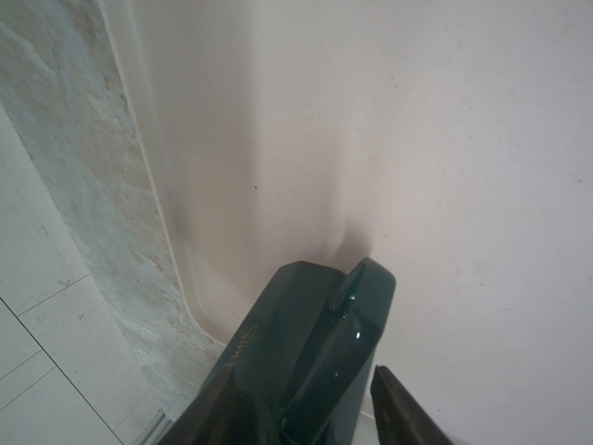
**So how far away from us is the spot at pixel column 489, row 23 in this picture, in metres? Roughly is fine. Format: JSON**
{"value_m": 0.08}

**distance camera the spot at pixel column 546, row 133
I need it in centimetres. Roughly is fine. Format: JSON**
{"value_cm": 8}

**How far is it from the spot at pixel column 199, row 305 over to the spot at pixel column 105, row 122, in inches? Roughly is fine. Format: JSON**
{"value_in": 6}

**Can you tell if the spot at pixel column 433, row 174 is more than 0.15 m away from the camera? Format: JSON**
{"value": false}

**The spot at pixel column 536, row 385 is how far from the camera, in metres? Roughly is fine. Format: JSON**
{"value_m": 0.13}

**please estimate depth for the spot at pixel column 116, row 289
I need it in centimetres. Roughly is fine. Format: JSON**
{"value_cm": 31}

